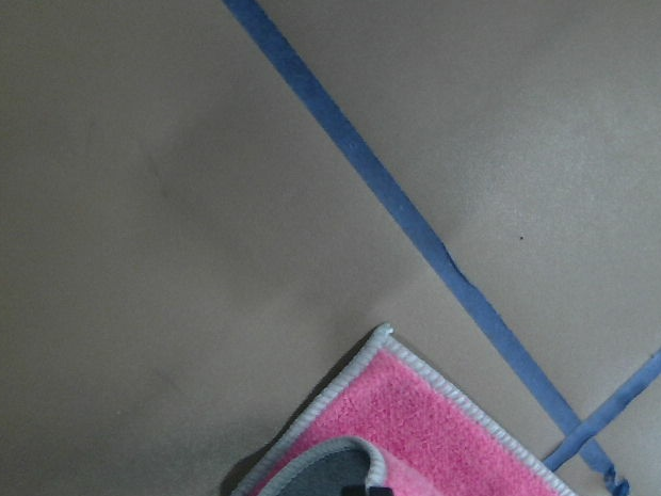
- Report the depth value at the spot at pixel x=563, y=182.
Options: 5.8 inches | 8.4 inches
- 8.4 inches
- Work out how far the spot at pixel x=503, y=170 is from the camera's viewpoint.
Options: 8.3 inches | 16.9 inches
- 8.3 inches
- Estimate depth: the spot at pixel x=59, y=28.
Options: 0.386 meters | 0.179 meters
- 0.179 meters
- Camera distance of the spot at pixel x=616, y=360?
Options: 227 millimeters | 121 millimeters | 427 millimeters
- 227 millimeters
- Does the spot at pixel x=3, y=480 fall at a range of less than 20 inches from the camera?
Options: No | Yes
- Yes
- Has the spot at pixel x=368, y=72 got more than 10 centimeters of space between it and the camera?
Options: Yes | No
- Yes
